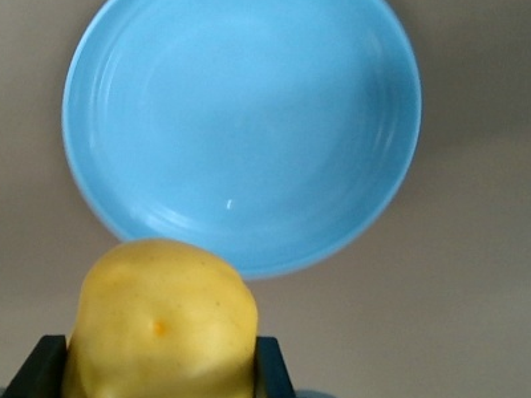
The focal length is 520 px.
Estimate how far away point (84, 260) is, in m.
0.356
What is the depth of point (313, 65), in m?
0.284
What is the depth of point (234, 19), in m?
0.274
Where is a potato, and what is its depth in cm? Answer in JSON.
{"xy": [158, 380], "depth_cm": 13.2}
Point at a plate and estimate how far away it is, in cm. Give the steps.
Position in the image: (240, 97)
Edges: (77, 50), (412, 155)
Apparent size = √((412 − 77)² + (155 − 50)²) = 351 px
Real size ≈ 19.3 cm
Distance = focal length × real size ÷ apparent size = 520 × 19.3 ÷ 351 = 28.6 cm
